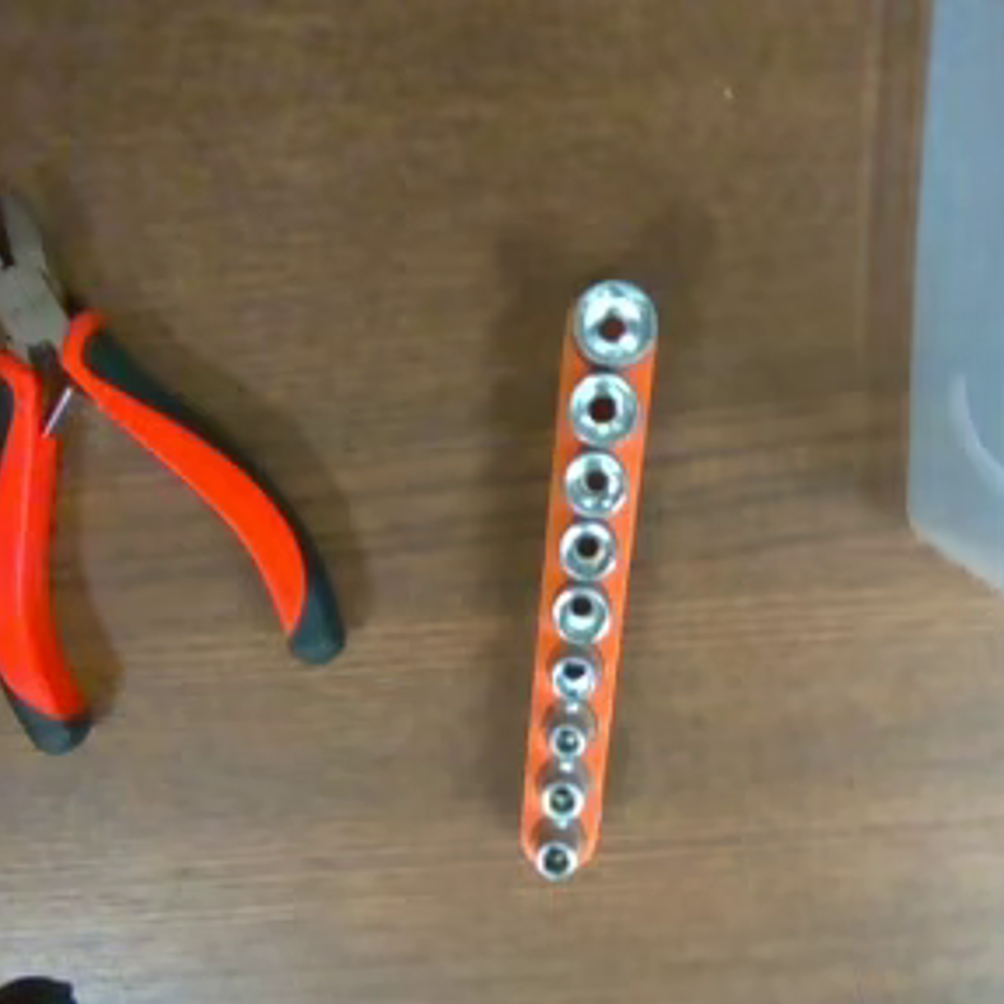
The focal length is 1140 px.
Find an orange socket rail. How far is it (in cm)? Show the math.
Pixel: (603, 418)
Edges: (560, 880), (615, 281)
Span in the image = √((615 − 560)² + (880 − 281)²) = 602 px
Actual span ≈ 12.4 cm
Depth = focal length × actual span ÷ span in the image = 1140 × 12.4 ÷ 602 = 23.5 cm
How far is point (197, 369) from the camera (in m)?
0.23
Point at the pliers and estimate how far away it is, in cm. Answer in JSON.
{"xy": [57, 362], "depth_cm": 22.7}
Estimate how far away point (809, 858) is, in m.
0.26
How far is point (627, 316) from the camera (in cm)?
21.6
